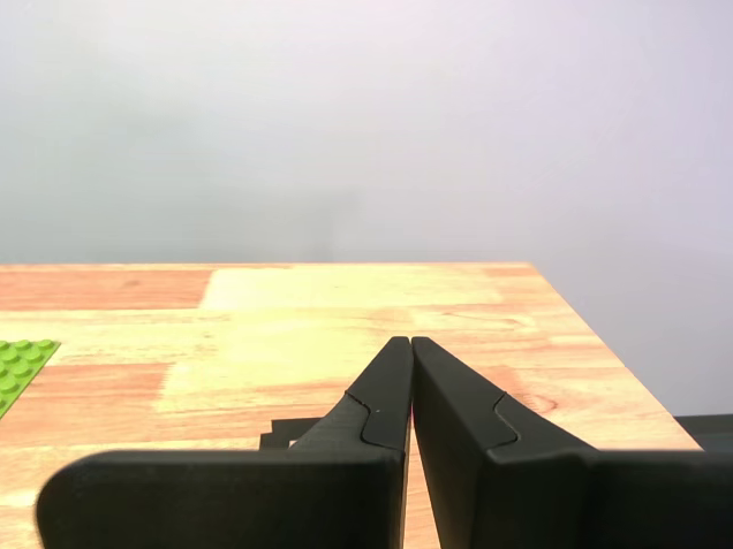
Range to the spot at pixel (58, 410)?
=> Approximately 30.8 centimeters.
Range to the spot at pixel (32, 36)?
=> Approximately 83.6 centimeters.
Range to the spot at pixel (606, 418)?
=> Approximately 32.4 centimeters.
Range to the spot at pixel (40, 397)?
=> Approximately 31.8 centimeters.
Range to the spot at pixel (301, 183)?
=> Approximately 100.7 centimeters.
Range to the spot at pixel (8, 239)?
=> Approximately 100.6 centimeters.
